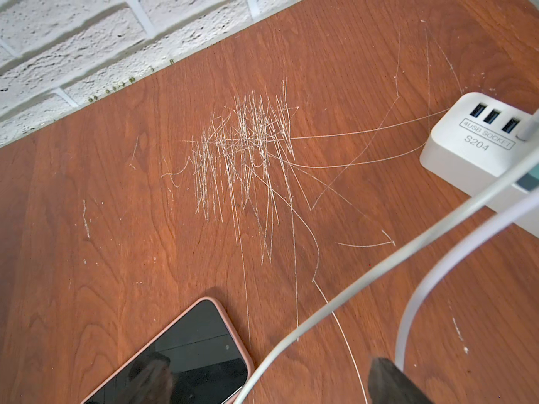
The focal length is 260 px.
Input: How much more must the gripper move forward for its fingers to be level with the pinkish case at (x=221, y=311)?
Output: 9.7 cm
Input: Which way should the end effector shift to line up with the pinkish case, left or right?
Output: left
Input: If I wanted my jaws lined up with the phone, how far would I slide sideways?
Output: left: 5.9 cm
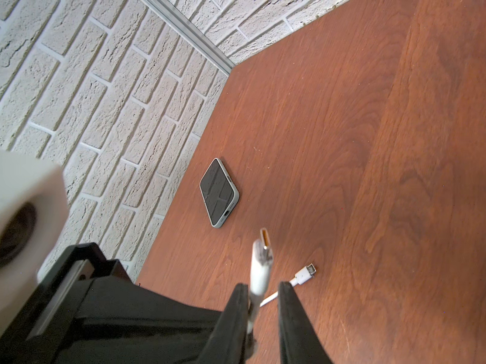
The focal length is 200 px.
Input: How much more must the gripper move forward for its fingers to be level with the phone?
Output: 28.1 cm
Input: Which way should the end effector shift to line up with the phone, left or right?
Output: left
